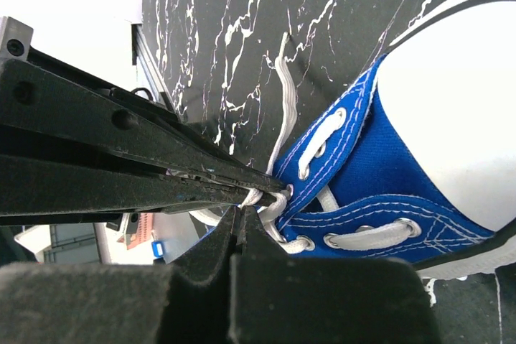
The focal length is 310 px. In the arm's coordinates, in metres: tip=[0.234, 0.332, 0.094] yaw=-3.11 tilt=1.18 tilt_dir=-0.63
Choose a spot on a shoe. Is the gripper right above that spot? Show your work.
Shoe: pixel (420, 169)
Spot straight below the gripper: (356, 187)
Error right in the image ≈ 0.065 m
Error up in the image ≈ 0.031 m
Image right, in the arm's axes = (cos(yaw), sin(yaw)) = (cos(-3.11), sin(-3.11)) = (-1.000, -0.032)
Image up, in the arm's axes = (-sin(yaw), cos(yaw)) = (0.032, -1.000)
Move = error right · image right + error up · image up = 0.065 · (-1.000, -0.032) + 0.031 · (0.032, -1.000) = (-0.064, -0.033) m
New position = tip + move = (0.234, 0.332) + (-0.064, -0.033) = (0.170, 0.299) m
Distance to move = √((-0.064)² + (-0.033)²) = 0.072 m
Lined up (within 0.02 m)? 0.072 ≥ 0.02, so no
